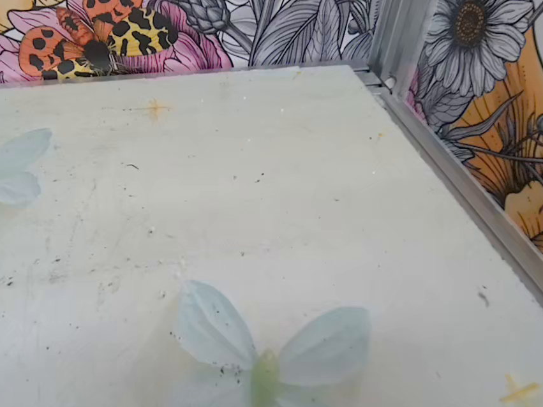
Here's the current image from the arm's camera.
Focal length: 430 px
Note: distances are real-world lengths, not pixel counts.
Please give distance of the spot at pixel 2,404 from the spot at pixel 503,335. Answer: Straight line: 25.4cm.
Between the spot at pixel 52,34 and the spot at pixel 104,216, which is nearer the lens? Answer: The closer one is the spot at pixel 104,216.
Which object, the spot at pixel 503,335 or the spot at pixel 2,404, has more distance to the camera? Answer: The spot at pixel 503,335 is further.
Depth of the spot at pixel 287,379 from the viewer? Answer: It's about 21.3cm away.
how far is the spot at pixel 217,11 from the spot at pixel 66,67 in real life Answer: Around 16.1cm.
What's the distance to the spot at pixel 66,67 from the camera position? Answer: 41.0cm, roughly.
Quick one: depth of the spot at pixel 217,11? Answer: It's about 41.8cm away.
